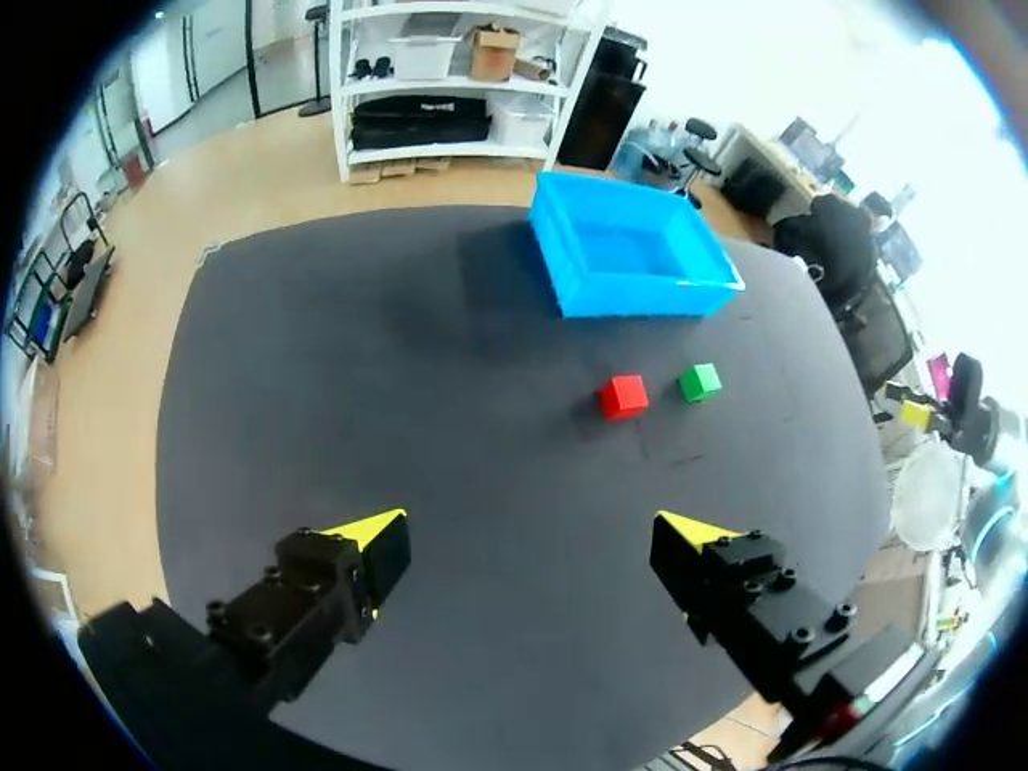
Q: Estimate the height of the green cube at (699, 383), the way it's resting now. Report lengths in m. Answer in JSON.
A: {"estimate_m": 0.030}
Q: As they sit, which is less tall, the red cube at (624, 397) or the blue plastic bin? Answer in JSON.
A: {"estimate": "red cube"}
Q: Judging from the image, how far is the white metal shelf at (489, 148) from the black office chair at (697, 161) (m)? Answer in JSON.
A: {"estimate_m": 1.304}
